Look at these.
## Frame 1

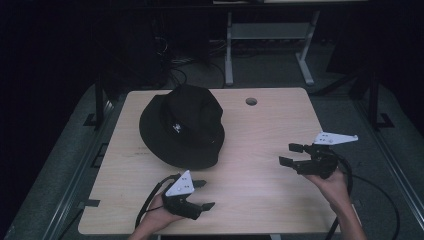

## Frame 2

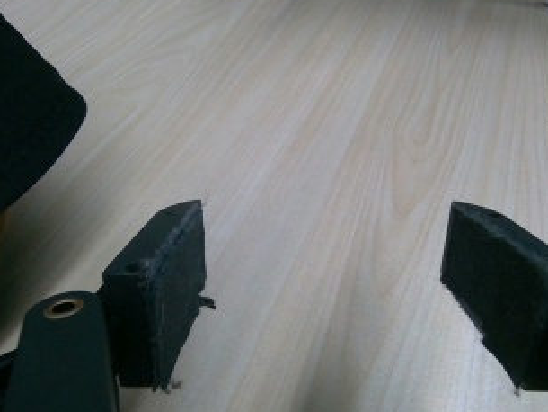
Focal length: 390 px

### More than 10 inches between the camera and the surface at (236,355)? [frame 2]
no

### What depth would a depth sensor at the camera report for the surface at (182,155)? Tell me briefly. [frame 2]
Somewhere near 8.2 inches.

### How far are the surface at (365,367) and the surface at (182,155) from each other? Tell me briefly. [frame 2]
My estimate is 5.4 inches.

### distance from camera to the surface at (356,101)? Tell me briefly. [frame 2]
I'd estimate 9.2 inches.

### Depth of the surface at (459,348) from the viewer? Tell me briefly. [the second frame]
I'd estimate 5.6 inches.

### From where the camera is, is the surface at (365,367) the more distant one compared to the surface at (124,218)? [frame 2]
no

